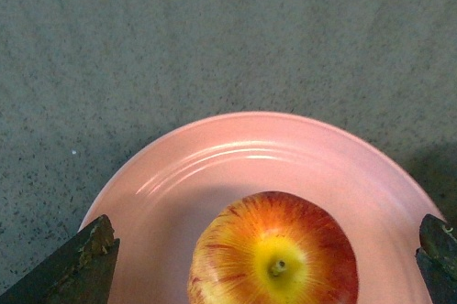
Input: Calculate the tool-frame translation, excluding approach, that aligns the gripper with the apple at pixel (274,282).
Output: 0.9 centimeters to the right; 4.0 centimeters down.
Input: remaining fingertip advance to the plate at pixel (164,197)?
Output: 9.2 centimeters.
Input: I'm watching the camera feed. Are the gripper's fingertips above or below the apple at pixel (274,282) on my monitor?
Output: Above.
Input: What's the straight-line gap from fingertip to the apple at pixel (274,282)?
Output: 4.3 centimeters.
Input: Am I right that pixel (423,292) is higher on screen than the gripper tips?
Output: No.
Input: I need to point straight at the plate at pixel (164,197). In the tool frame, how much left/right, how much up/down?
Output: 4.5 centimeters to the left; 6.4 centimeters down.
